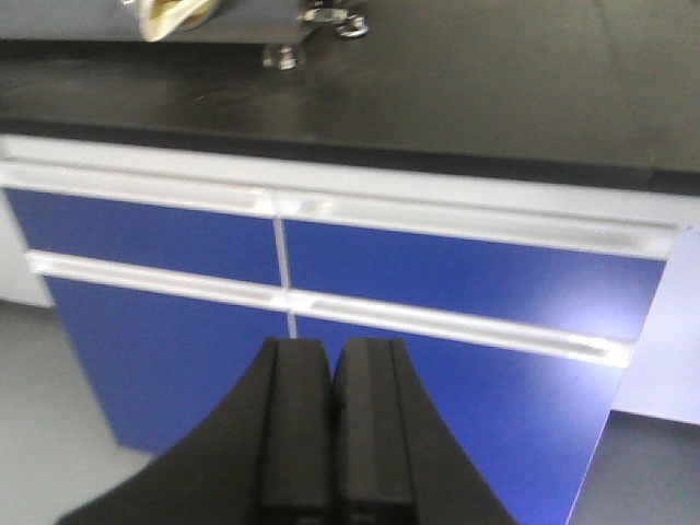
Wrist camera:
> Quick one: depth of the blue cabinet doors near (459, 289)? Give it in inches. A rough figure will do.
About 24in.
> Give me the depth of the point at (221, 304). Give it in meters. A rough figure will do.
About 0.74m.
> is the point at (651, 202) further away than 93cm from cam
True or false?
False.
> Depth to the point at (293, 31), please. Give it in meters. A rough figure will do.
About 0.59m.
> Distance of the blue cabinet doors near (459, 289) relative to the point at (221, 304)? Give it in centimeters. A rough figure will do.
About 33cm.
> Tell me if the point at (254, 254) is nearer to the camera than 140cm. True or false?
True.
